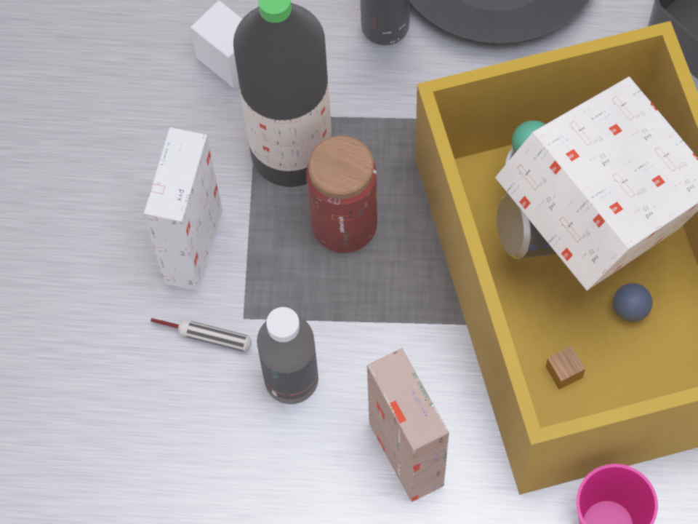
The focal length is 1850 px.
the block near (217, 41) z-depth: 6.4 ft
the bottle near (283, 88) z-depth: 5.7 ft
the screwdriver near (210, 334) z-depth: 6.1 ft
